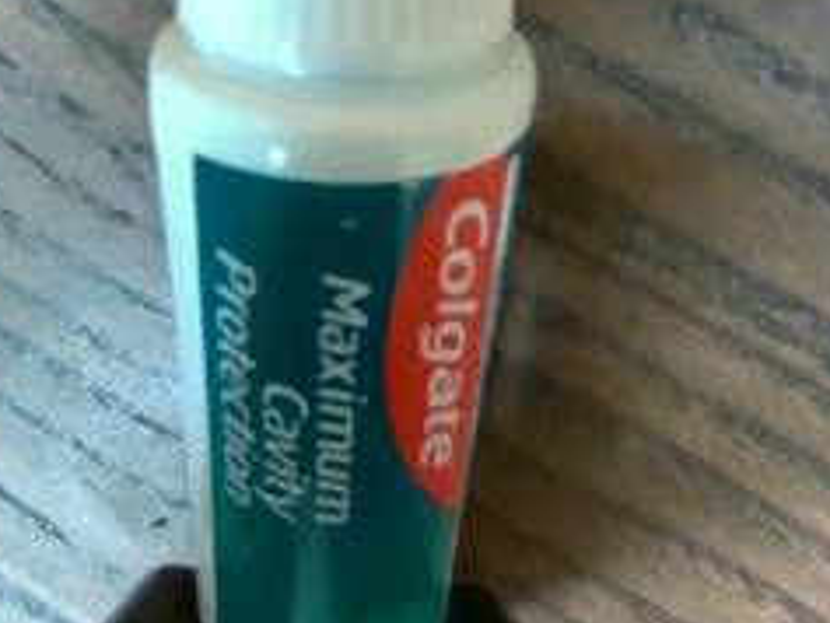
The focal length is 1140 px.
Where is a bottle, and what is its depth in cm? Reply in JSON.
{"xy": [337, 68], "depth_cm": 5.9}
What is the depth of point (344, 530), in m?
0.069
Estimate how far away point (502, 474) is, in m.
0.094
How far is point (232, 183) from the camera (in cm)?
6.1
